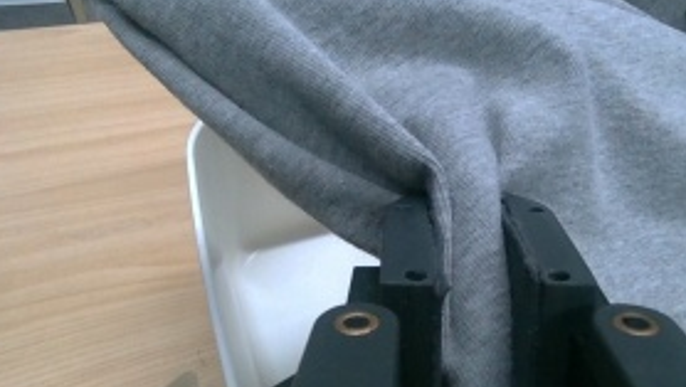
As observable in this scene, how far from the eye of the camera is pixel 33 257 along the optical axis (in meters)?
0.295

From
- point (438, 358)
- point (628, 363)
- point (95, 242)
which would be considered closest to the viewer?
point (628, 363)

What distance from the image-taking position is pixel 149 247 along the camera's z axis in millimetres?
302

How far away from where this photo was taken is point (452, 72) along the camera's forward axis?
123 mm

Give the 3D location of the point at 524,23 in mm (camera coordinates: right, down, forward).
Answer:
(46, -43, 132)

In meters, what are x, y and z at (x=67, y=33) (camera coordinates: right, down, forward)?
(-0.202, -0.119, 0.430)

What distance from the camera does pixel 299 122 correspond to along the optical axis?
102mm

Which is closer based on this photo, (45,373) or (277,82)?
(277,82)

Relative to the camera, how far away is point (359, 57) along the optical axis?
0.119 metres

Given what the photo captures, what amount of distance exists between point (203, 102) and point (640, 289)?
10.2cm

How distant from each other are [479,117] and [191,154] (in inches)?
5.26

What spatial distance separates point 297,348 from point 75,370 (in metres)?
0.098

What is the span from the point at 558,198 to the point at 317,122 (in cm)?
5.5

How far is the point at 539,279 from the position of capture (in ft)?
0.245

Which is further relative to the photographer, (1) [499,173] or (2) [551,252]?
(1) [499,173]

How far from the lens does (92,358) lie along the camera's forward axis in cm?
25.9

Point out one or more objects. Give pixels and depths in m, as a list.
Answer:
- soft grey knit garment (529, 109): 0.120 m

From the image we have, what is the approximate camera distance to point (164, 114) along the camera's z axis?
1.232 ft
